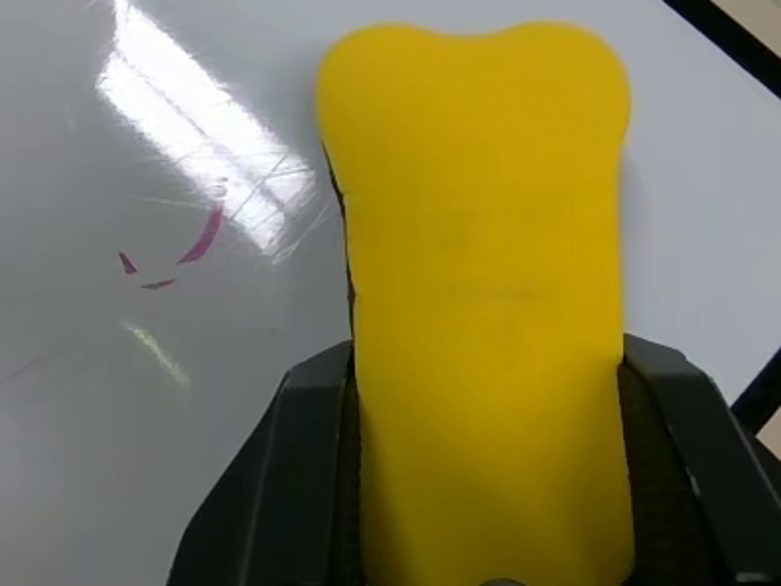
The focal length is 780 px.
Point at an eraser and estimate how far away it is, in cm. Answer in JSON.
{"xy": [480, 397], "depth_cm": 8.6}
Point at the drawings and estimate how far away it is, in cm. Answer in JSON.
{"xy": [212, 227], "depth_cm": 11.4}
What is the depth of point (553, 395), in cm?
8.7
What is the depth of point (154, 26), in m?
0.119
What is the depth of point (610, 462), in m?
0.085
